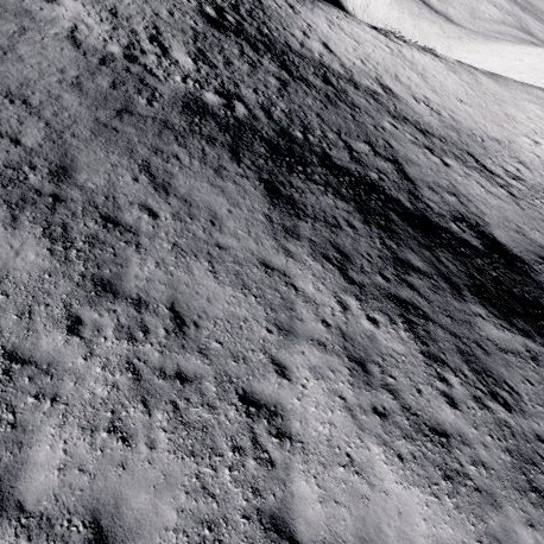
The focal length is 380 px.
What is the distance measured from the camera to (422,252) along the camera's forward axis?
45.1ft

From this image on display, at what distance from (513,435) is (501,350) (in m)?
2.91

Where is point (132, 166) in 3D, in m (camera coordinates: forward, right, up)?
(11.92, -4.11, 3.15)

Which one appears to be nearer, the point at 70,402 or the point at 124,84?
the point at 70,402

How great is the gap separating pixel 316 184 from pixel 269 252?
5.36 metres

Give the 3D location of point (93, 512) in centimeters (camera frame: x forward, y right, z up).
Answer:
(565, -253, -345)

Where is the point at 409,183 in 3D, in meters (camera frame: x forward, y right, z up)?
(19.09, 7.13, 4.57)

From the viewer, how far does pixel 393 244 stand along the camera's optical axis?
530 inches

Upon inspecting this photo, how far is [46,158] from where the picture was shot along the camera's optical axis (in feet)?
35.9

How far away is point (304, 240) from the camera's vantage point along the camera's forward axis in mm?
12090

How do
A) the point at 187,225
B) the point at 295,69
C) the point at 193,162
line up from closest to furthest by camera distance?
the point at 187,225, the point at 193,162, the point at 295,69

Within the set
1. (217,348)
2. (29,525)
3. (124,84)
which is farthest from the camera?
(124,84)

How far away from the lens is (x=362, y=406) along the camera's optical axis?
26.1 feet

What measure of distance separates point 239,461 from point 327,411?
2055 mm

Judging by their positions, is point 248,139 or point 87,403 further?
point 248,139

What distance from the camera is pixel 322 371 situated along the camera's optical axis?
27.7 ft

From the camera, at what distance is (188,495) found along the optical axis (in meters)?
6.05

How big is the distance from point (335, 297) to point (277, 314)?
1943mm

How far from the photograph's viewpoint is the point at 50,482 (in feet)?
19.1

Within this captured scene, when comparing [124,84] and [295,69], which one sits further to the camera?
[295,69]

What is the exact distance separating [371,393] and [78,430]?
5623mm

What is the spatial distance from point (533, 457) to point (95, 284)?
33.9 ft

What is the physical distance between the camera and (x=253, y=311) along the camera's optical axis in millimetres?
9207
